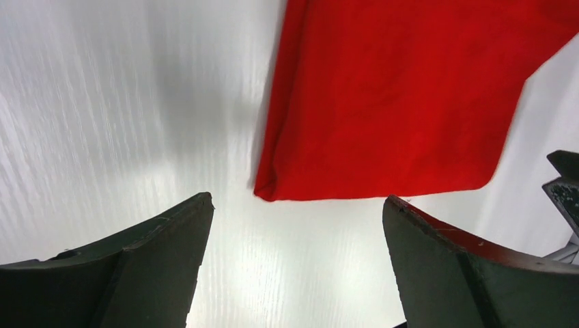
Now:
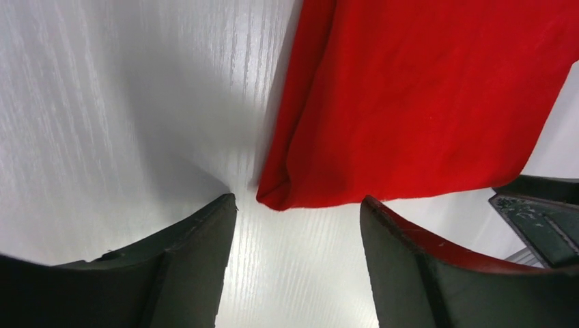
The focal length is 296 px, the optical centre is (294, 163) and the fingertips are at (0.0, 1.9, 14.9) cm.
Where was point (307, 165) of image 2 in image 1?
[290, 164]
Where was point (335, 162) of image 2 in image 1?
[313, 162]
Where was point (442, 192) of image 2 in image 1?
[419, 193]
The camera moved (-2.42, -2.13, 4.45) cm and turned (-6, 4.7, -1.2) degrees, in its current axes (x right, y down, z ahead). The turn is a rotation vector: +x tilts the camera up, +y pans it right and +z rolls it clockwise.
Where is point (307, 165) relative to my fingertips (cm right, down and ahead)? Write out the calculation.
Same point in image 1: (290, 164)
Lens distortion: small
Corrected for the turn = (290, 164) rotated by (6, -4.7, 1.2) degrees = (266, 132)
Parallax in x = 266 − 307 = -41 px
Pixels from centre = 266 − 294 = -28 px
Depth = (focal length × move right − pixels from centre × move ahead) ÷ parallax = (296 × (-2.42) − (-28) × 4.45) ÷ (-41) = (-716.32 − (-124.6)) ÷ (-41) = -591.72 ÷ (-41) = 14.4 cm
Right of the camera = (x − centre x) × depth ÷ focal length = (307 − 294) × 14.4 ÷ 296 = 0.6 cm
Down from the camera = (y − centre y) × depth ÷ focal length = (165 − 163) × 14.4 ÷ 296 = 0.1 cm
From the fingertips = (right, down, depth) − fingertips = (0.6, 0.1, 14.4) − (0.0, 1.9, 14.9) = (0.6, -1.8, -0.5) cm
Between the fingers? maybe
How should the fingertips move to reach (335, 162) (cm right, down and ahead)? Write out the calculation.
Same point in image 1: (313, 162)
Lens distortion: small
Corrected for the turn = (313, 162) rotated by (6, -4.7, 1.2) degrees = (289, 131)
Parallax in x = 289 − 335 = -46 px
Pixels from centre = 289 − 294 = -5 px
Depth = (focal length × move right − pixels from centre × move ahead) ÷ parallax = (296 × (-2.42) − (-5) × 4.45) ÷ (-46) = (-716.32 − (-22.25)) ÷ (-46) = -694.07 ÷ (-46) = 15.1 cm
Right of the camera = (x − centre x) × depth ÷ focal length = (335 − 294) × 15.1 ÷ 296 = 2.1 cm
Down from the camera = (y − centre y) × depth ÷ focal length = (162 − 163) × 15.1 ÷ 296 = -0.1 cm
From the fingertips = (right, down, depth) − fingertips = (2.1, -0.1, 15.1) − (0.0, 1.9, 14.9) = (2.1, -2.0, 0.2) cm
Between the fingers? no
